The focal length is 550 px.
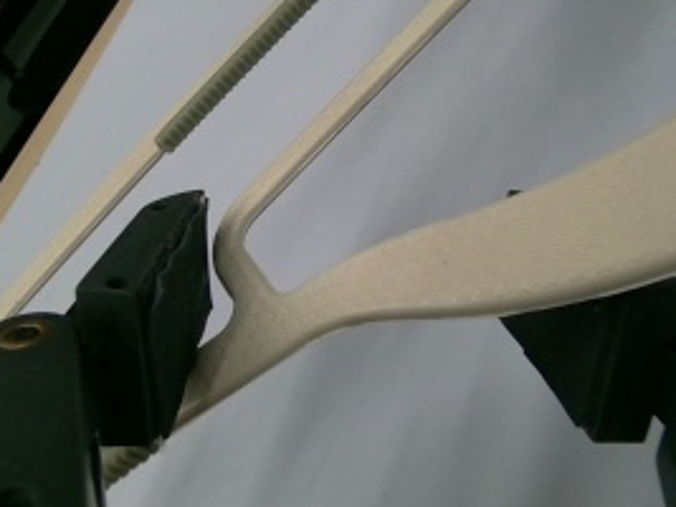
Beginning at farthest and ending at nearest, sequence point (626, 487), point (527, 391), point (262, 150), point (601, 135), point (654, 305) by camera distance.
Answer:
point (262, 150) > point (601, 135) > point (527, 391) > point (626, 487) > point (654, 305)

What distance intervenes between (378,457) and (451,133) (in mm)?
117

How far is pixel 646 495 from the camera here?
5.11 inches

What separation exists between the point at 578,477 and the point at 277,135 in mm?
185

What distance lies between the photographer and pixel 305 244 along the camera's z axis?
218mm

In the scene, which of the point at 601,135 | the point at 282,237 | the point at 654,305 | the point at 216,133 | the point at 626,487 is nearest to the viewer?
the point at 654,305

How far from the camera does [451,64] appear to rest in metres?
0.22

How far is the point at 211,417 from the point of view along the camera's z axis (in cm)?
20.4

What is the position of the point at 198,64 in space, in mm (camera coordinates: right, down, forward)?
(-85, -115, 327)

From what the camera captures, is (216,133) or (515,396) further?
(216,133)

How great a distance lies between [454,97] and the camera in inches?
8.39

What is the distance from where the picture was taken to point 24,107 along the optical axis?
113.2 cm

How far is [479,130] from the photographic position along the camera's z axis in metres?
0.20

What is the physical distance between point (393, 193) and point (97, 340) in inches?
5.75

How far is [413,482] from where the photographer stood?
0.517 ft

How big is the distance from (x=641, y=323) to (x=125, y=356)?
0.07 m

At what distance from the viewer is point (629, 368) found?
0.252 feet

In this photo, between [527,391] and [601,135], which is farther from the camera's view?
[601,135]

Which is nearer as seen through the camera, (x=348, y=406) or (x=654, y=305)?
(x=654, y=305)

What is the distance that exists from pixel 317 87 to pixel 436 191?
3.71 inches

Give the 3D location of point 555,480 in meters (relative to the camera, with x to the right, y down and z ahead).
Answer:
(0.054, 0.057, 0.140)

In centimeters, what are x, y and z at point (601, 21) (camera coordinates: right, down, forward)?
(9.4, -8.3, 19.4)

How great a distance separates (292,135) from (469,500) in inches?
6.59
